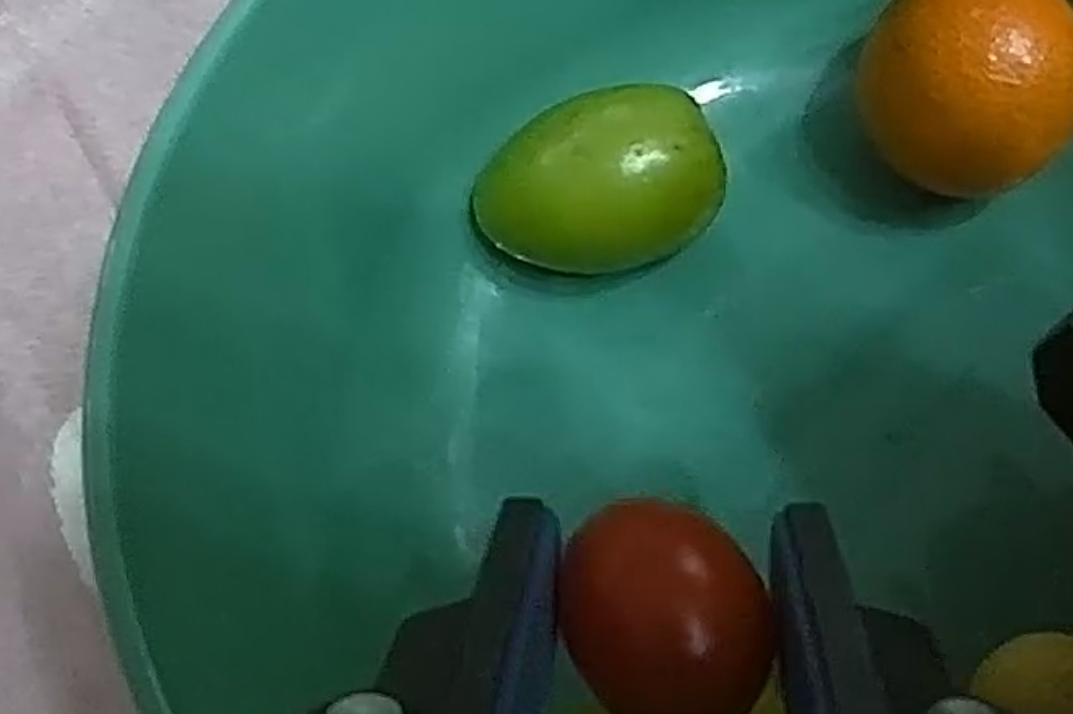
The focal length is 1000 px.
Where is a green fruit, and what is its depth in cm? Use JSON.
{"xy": [598, 177], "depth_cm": 17.0}
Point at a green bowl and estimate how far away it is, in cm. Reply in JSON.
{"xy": [286, 231], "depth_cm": 13.9}
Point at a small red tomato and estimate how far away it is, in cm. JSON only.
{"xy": [667, 640], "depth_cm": 10.0}
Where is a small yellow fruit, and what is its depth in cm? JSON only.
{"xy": [1057, 688], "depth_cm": 12.8}
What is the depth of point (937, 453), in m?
0.167
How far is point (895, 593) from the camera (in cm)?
15.6
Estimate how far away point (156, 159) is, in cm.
11.5
